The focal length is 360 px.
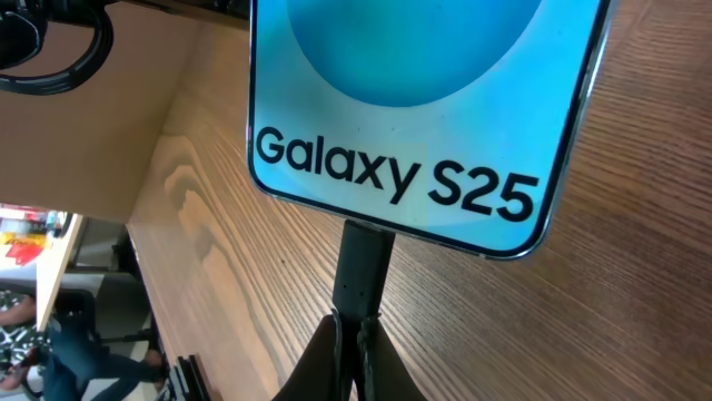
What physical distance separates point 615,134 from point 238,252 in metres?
0.344

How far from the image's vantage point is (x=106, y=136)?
1.979ft

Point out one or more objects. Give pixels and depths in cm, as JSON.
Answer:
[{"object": "phone", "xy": [423, 101], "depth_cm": 6.9}, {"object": "charger", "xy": [364, 267], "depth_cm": 8.5}]

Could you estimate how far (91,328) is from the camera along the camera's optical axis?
181.1cm

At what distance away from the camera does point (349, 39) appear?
0.073 meters

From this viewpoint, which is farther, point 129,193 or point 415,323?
point 129,193

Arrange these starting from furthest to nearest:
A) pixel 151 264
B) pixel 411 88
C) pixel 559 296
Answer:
pixel 151 264, pixel 559 296, pixel 411 88

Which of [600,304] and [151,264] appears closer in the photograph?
[600,304]

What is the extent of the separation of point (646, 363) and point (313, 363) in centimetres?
16.1

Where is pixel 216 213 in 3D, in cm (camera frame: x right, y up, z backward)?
(-16.7, -1.7, -44.2)

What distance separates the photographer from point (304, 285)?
308 mm

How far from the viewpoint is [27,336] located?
5.727 feet

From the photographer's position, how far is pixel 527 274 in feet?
0.619

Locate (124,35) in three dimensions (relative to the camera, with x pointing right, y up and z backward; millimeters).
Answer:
(-357, 257, -558)

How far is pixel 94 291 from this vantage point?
1.913m

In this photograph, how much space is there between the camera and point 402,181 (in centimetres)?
7.4

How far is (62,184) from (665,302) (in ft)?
2.513

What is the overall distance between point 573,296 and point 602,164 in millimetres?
66
